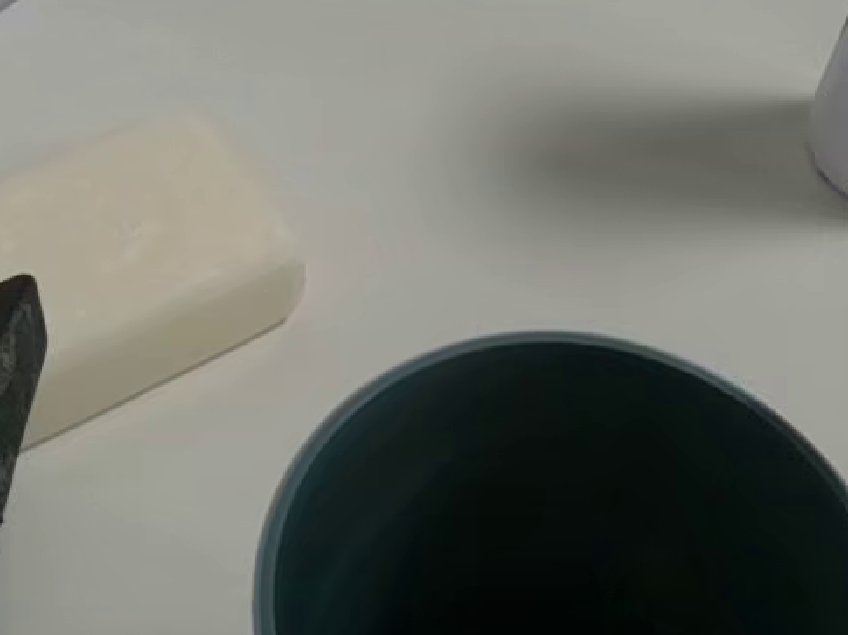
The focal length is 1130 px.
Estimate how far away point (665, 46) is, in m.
0.349
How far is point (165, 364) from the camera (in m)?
0.267
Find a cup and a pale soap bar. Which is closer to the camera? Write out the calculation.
Cup: at (581, 616), depth ≈ 17.1 cm
Pale soap bar: at (145, 231), depth ≈ 26.7 cm
Depths: 17.1 < 26.7
Closer: cup
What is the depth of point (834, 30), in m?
0.353
